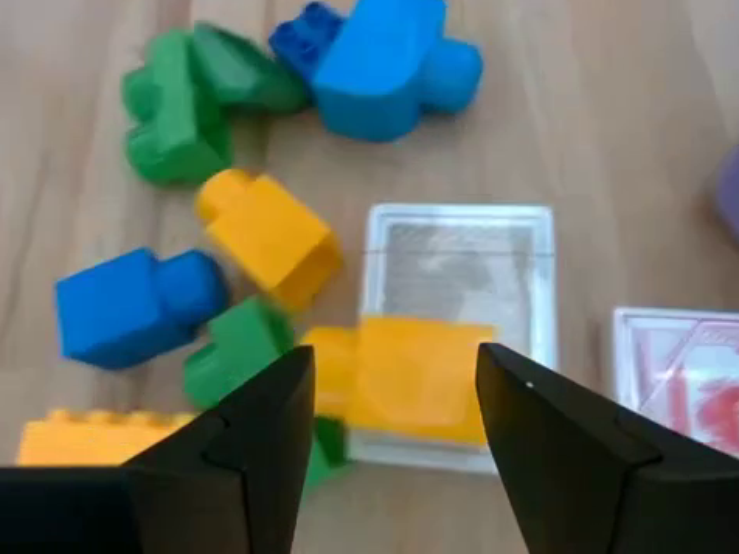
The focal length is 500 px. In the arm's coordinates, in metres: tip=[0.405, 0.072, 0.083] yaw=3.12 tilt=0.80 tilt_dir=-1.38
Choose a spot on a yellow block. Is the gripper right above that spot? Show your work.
Yellow block: at (407, 376)
Where the gripper would land: (406, 389)
Offset right in the image ~ 0.001 m
Offset up in the image ~ 0.003 m
Image right, in the arm's axes = (cos(yaw), sin(yaw)) = (cos(3.12), sin(3.12)) = (-1.000, 0.022)
Image up, in the arm's axes = (-sin(yaw), cos(yaw)) = (-0.022, -1.000)
Move = offset right * image right + offset up * image up = 0.001 * (-1.000, 0.022) + 0.003 * (-0.022, -1.000) = (-0.001, -0.003) m
New position = tip + move = (0.405, 0.072) + (-0.001, -0.003) = (0.404, 0.069) m
Length of the move = sqrt((-0.001)**2 + (-0.003)**2) = 0.003 m
Lined up (within 0.02 m)? 0.003 < 0.02, so yes
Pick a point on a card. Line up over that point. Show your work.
Card: at (460, 267)
Where the gripper would land: (406, 389)
Offset right in the image ~ 0.018 m
Offset up in the image ~ 0.047 m
Image right, in the arm's axes = (cos(yaw), sin(yaw)) = (cos(3.12), sin(3.12)) = (-1.000, 0.022)
Image up, in the arm's axes = (-sin(yaw), cos(yaw)) = (-0.022, -1.000)
Move = offset right * image right + offset up * image up = 0.018 * (-1.000, 0.022) + 0.047 * (-0.022, -1.000) = (-0.019, -0.047) m
New position = tip + move = (0.405, 0.072) + (-0.019, -0.047) = (0.386, 0.025) m
Length of the move = sqrt((-0.019)**2 + (-0.047)**2) = 0.051 m
Lined up already (within 0.02 m)? 0.051 >= 0.02, so no
